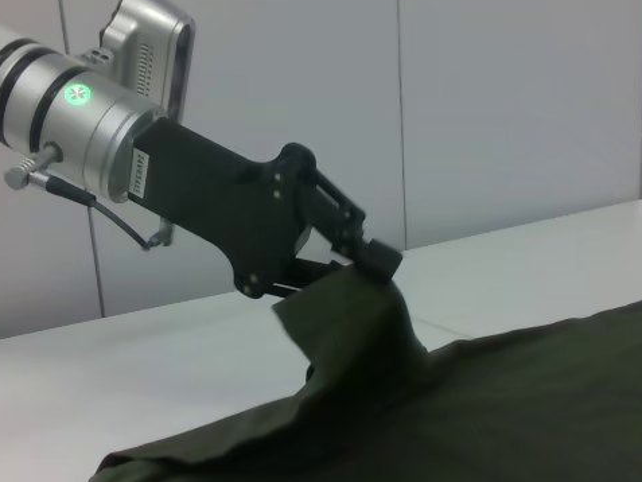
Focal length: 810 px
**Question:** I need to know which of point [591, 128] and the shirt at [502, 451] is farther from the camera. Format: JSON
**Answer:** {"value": "point [591, 128]"}

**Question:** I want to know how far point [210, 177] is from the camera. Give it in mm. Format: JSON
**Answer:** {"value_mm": 441}

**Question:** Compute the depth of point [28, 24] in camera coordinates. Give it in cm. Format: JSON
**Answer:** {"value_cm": 76.8}

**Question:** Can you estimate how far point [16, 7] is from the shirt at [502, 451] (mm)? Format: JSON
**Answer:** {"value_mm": 591}

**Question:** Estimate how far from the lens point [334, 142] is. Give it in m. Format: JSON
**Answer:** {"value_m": 0.958}

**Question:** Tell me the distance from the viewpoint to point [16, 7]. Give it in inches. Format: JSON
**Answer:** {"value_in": 29.9}

